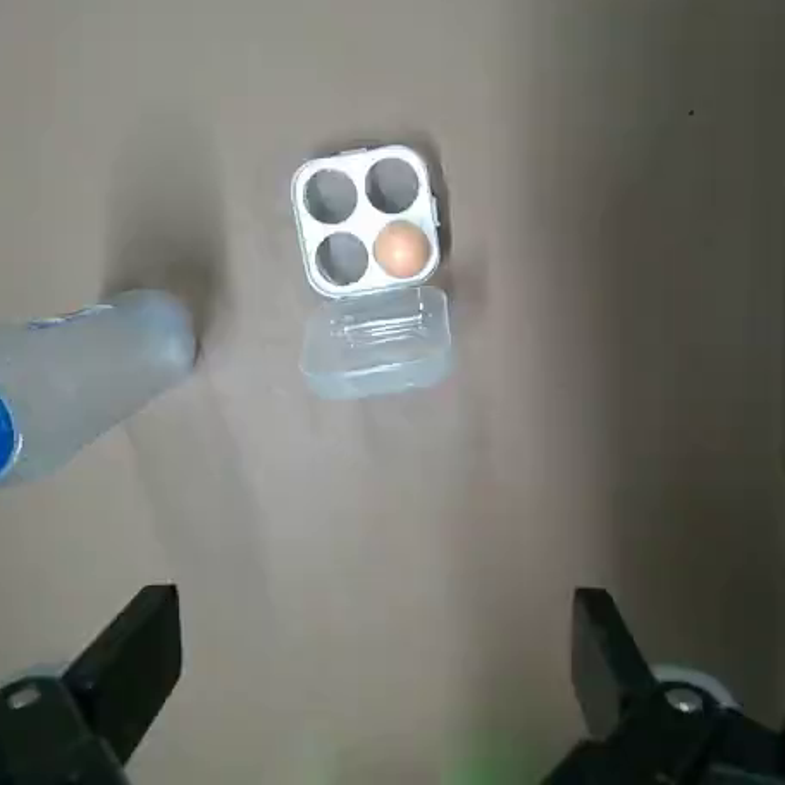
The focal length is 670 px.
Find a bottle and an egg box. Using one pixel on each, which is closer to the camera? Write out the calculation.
Bottle: pixel (6, 401), depth ≈ 33.5 cm
Egg box: pixel (381, 336), depth ≈ 50.7 cm
Depths: 33.5 < 50.7
Closer to the camera: bottle
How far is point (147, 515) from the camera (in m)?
0.600
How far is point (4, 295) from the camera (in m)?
0.555
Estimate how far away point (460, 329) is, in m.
0.549
